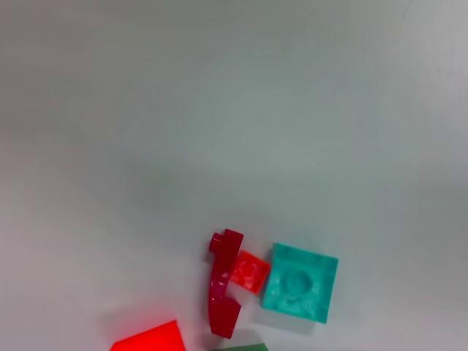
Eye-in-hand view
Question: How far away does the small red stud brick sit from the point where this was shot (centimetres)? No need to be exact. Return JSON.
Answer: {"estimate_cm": 21}

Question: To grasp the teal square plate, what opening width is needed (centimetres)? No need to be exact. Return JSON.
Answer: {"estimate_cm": 3}

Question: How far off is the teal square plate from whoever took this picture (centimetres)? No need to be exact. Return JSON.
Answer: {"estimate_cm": 22}

